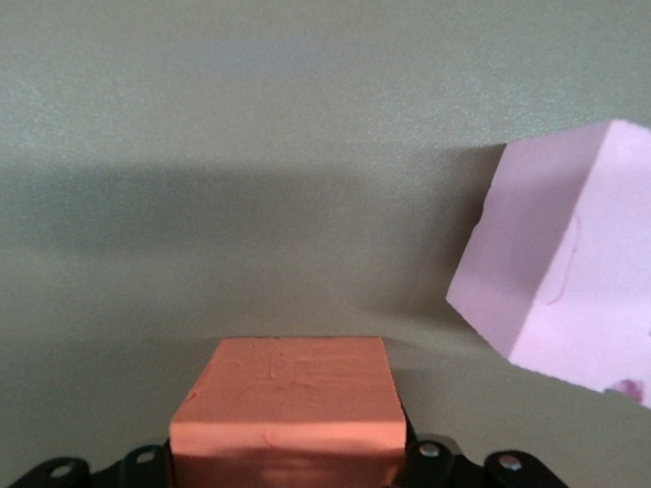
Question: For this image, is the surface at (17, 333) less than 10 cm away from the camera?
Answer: Nope.

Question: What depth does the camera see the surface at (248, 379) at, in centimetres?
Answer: Approx. 13.1 cm.

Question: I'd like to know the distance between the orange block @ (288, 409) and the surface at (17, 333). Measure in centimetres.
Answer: Approx. 12.0 cm.

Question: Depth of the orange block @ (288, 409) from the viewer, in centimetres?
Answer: Approx. 11.4 cm.

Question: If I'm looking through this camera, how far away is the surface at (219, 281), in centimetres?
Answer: Approx. 15.9 cm.

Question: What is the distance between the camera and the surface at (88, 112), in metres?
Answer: Approx. 0.150 m.

